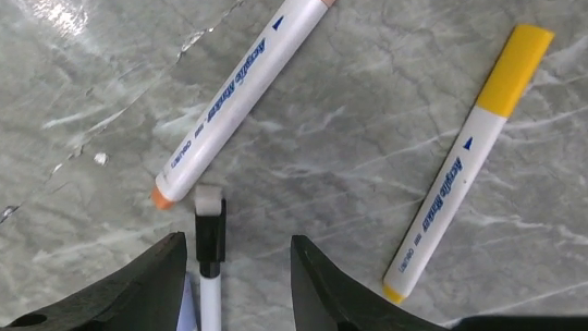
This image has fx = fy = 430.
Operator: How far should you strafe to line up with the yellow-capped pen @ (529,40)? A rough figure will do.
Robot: Right by 10 cm.
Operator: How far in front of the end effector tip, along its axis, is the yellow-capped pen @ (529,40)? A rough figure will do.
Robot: About 5 cm.
